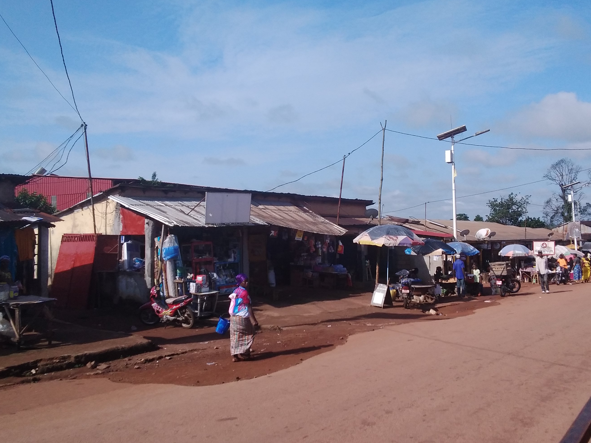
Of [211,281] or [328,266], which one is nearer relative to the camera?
[211,281]

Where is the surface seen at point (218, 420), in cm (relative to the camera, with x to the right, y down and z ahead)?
(-90, 234, 623)

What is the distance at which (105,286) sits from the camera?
1640 centimetres

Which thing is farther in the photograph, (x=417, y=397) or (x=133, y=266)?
(x=133, y=266)

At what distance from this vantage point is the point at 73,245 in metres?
16.8

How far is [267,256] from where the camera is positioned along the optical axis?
20803 millimetres

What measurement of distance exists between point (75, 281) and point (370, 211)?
18650mm

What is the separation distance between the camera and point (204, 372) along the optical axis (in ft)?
29.9

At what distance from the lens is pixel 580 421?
2597 millimetres

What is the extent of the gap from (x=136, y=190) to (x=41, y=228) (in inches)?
145

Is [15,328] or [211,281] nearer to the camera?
[15,328]

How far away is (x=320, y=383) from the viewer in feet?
25.9

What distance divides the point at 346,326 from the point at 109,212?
28.0ft

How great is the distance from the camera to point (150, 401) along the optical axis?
23.7 ft

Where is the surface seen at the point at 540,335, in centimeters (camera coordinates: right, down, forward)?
(552, 258, 1175)

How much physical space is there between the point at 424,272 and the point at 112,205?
16.1 meters

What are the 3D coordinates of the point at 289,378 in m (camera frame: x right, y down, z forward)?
(-0.10, 2.49, 8.33)

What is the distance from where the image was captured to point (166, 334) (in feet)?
42.1

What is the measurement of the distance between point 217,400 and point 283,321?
7.79 meters

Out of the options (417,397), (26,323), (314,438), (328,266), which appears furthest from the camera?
(328,266)

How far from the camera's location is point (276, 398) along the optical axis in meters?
7.12

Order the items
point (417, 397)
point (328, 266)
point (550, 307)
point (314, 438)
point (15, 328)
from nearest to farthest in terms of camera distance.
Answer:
1. point (314, 438)
2. point (417, 397)
3. point (15, 328)
4. point (550, 307)
5. point (328, 266)

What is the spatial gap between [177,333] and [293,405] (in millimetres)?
6788
